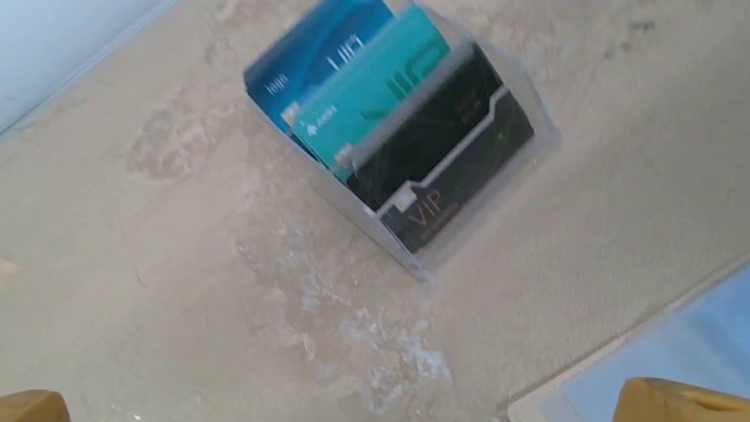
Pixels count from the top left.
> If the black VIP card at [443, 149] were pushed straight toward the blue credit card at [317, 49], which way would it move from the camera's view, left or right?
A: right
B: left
B
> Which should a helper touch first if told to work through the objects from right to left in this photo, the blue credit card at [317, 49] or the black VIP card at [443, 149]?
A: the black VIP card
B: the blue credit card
A
